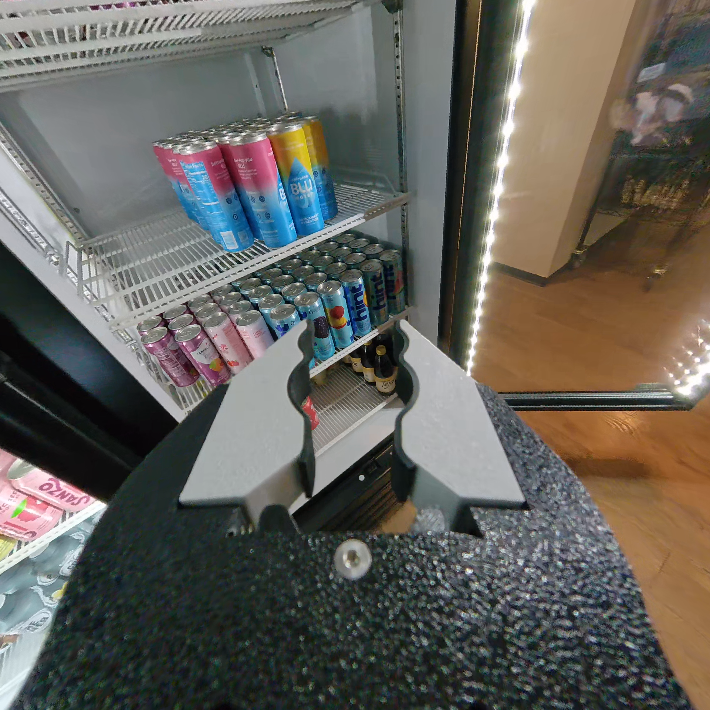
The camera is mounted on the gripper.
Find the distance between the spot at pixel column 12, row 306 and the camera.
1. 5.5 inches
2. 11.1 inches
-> 2
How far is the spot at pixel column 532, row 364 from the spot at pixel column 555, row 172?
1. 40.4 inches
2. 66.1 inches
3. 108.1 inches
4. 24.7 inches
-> 4
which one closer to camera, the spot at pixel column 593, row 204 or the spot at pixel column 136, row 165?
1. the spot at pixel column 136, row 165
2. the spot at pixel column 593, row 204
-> 2
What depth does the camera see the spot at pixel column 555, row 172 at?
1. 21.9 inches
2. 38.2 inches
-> 1
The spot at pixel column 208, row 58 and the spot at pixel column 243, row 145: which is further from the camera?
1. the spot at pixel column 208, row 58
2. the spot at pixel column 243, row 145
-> 1
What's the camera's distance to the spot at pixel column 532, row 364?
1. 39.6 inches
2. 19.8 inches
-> 1
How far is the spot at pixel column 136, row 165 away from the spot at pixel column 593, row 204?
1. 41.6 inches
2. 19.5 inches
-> 1
